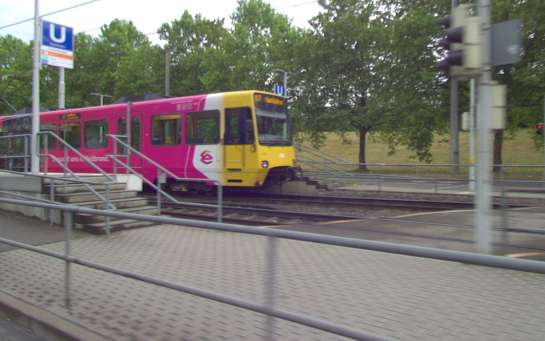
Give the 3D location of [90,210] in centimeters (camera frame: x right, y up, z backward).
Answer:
(-302, -65, -736)

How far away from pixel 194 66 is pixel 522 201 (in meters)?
33.9

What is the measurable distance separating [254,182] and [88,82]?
40.2 meters

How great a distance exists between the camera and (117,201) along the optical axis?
8.93 m

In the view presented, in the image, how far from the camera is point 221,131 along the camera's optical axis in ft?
47.4

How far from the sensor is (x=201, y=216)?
11997mm

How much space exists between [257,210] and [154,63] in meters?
36.8

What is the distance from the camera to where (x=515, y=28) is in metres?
5.17

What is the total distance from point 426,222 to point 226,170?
7198 millimetres

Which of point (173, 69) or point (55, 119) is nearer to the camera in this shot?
point (55, 119)

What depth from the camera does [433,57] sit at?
2829cm

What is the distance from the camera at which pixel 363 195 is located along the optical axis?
1510 centimetres

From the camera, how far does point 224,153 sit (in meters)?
14.4

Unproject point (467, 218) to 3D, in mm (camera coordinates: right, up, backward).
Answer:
(3883, -928, -9027)

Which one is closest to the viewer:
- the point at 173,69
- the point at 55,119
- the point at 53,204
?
the point at 53,204

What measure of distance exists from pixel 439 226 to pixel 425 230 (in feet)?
1.71

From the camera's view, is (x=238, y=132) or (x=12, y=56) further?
(x=12, y=56)

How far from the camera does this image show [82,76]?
1850 inches

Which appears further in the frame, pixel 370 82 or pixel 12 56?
pixel 12 56

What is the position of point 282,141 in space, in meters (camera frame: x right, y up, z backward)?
(0.35, 0.94, -15.03)

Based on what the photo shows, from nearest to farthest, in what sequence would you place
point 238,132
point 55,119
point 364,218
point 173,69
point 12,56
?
point 364,218 → point 238,132 → point 55,119 → point 173,69 → point 12,56

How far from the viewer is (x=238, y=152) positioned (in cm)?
1418

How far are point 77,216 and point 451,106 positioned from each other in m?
32.1
